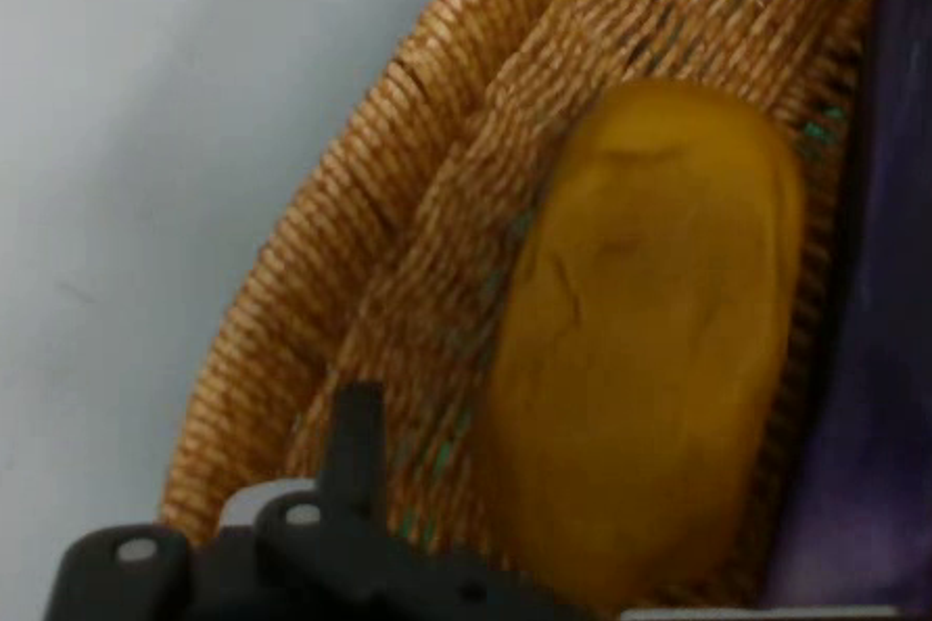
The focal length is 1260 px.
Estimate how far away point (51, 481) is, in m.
0.285
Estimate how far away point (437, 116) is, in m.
0.226
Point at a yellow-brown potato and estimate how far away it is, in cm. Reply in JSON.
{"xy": [640, 331], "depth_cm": 21.0}
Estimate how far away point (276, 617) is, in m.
0.129
